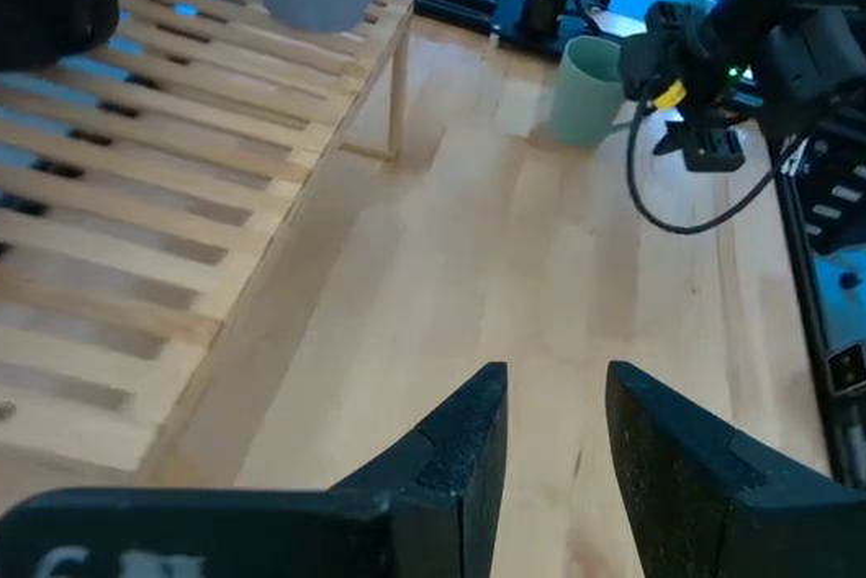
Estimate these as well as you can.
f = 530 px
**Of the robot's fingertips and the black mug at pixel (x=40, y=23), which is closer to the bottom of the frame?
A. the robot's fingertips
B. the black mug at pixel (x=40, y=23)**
A

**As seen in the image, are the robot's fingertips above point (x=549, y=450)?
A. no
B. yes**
B

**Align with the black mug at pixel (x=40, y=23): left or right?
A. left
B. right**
A

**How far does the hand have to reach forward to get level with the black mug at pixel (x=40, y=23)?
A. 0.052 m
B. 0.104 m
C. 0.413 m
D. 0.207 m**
D

